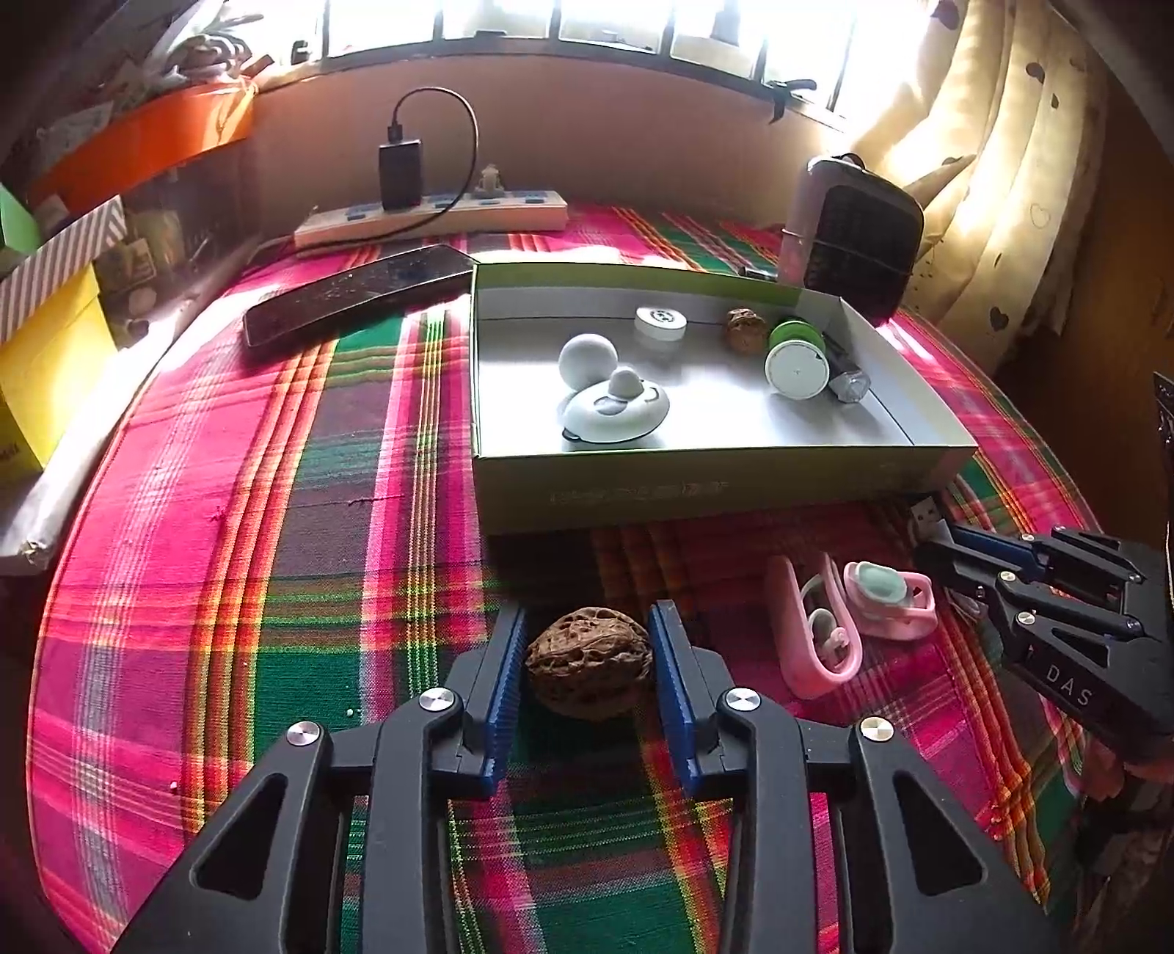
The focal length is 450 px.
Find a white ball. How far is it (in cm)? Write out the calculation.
Location: (588, 359)
Endpoints: (559, 371), (615, 347)
Size in pixels = √((615 − 559)² + (371 − 347)²) = 61 px
Physical size ≈ 2.6 cm
Depth = focal length × physical size ÷ size in pixels = 450 × 2.6 ÷ 61 = 19.2 cm
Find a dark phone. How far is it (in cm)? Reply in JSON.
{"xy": [434, 273], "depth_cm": 25.2}
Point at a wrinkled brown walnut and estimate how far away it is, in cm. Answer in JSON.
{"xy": [588, 664], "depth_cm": 9.7}
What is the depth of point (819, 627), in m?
0.12
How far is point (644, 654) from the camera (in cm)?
10.3
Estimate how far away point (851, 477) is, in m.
0.16
